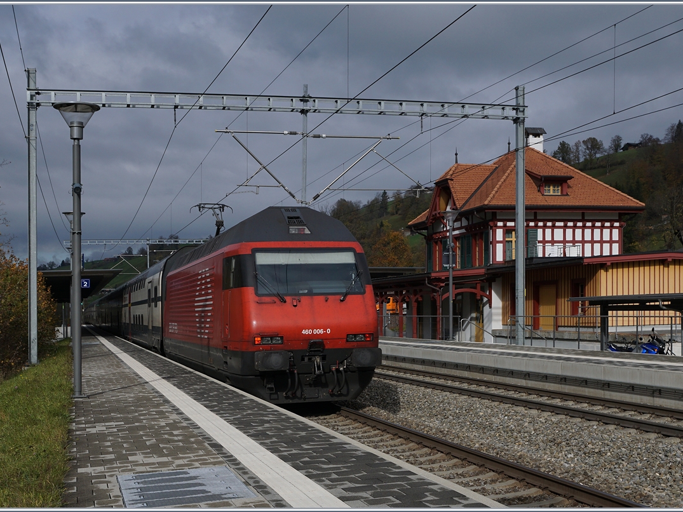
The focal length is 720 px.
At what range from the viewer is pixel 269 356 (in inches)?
452

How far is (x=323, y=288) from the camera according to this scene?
12340mm

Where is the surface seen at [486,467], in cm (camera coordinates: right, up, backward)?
(163, -237, -801)

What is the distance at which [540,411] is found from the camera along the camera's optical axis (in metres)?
12.6

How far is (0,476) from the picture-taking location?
6.73 metres

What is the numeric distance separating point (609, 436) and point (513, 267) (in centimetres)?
2015

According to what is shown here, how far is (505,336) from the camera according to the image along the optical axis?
30.8 m

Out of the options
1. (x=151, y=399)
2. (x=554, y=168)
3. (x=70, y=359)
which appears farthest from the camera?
(x=554, y=168)

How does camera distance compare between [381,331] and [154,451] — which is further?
[381,331]

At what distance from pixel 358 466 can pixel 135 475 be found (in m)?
2.06

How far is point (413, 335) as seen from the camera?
40987 millimetres

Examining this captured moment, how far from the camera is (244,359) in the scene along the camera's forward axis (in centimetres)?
1169

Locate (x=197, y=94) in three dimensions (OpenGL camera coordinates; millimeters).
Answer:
(-4169, 4676, -20735)

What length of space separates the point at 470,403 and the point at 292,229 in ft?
16.2

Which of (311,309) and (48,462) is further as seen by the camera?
(311,309)

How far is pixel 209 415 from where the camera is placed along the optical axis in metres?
9.89

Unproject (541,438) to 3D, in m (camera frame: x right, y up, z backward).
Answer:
(2.98, -2.72, -10.62)

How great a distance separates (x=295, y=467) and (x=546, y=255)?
1282 inches

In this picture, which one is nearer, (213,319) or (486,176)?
(213,319)

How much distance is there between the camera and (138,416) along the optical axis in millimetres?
10009

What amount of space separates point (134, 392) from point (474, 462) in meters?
7.02

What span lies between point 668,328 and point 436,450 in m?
20.2

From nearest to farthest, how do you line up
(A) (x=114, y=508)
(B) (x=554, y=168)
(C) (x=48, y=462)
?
(A) (x=114, y=508), (C) (x=48, y=462), (B) (x=554, y=168)
